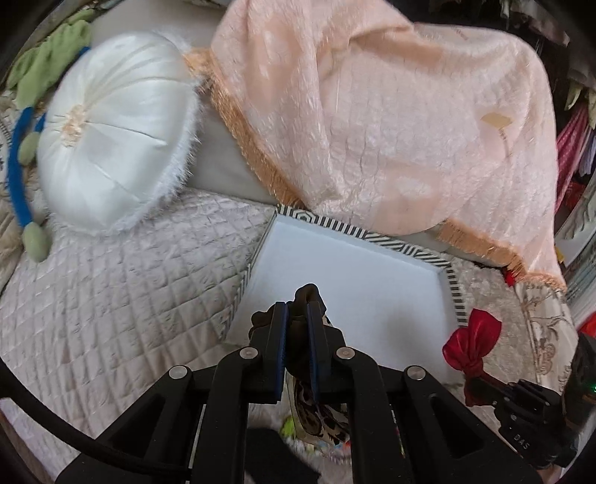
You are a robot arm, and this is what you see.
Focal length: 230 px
Along the viewing direction, how far away is the peach fringed blanket @ (373,112) (meters)?
Answer: roughly 0.301 m
Along the viewing direction, how far away is the white tray @ (354,268) (meters)?
Answer: roughly 0.342 m
Along the viewing direction, how far away is the quilted cream bedspread @ (112,290) (meters)?
Answer: roughly 0.232 m
Along the viewing direction, how far away is pixel (272,179) (meters)?
Answer: roughly 0.387 m
Along the viewing direction, how far away is pixel (347,96) (meters)?
Answer: roughly 0.297 m
Along the viewing direction, how far away is pixel (449,345) (meters)?
Answer: roughly 0.181 m
What's the camera depth reading for pixel (291,80) (meters)?
Answer: roughly 0.257 m
